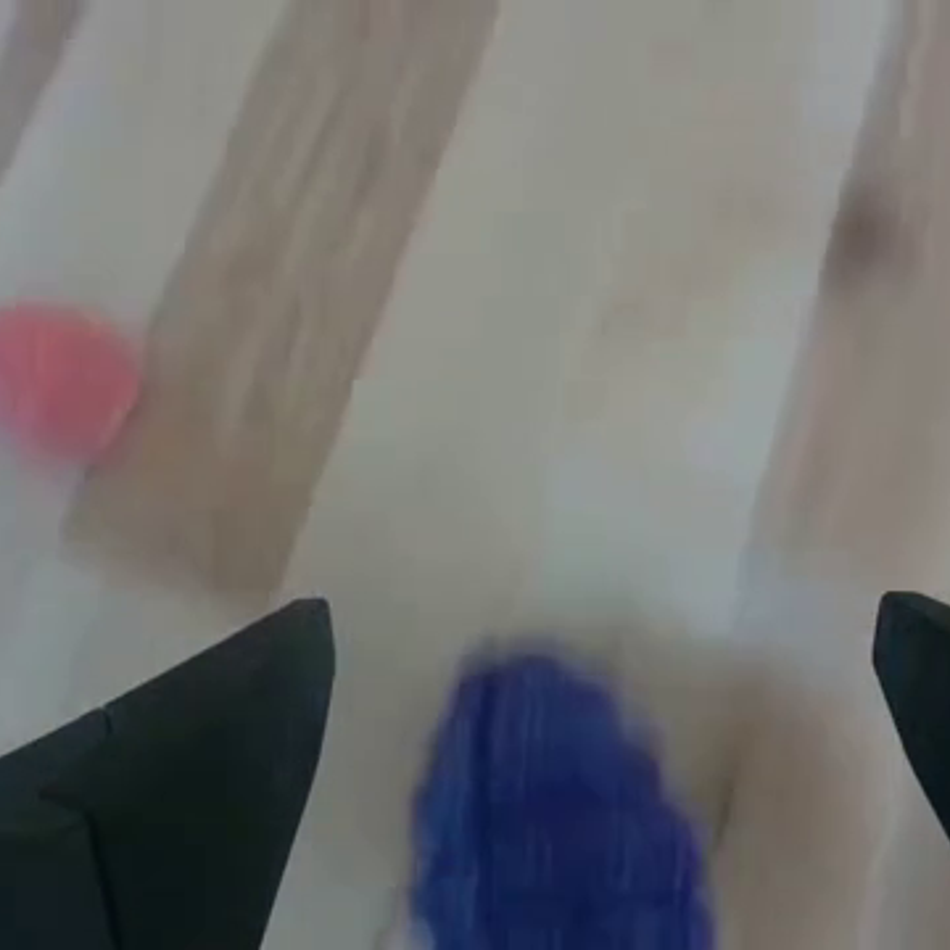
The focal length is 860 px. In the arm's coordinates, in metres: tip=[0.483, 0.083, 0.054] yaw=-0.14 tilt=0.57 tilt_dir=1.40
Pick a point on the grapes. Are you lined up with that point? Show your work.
Grapes: at (552, 790)
Going straight down, the gripper lands at: (569, 638)
Offset right in the image ~ -0.004 m
Offset up in the image ~ -0.028 m
Image right, in the arm's axes = (cos(yaw), sin(yaw)) = (cos(-0.14), sin(-0.14)) = (0.990, -0.140)
Image up, in the arm's axes = (-sin(yaw), cos(yaw)) = (0.140, 0.990)
Move = offset right * image right + offset up * image up = -0.004 * (0.990, -0.140) + (-0.028) * (0.140, 0.990) = (-0.008, -0.027) m
New position = tip + move = (0.483, 0.083) + (-0.008, -0.027) = (0.475, 0.056) m
Length of the move = sqrt((-0.008)**2 + (-0.027)**2) = 0.028 m
Lined up (within 0.02 m)? 0.028 >= 0.02, so no
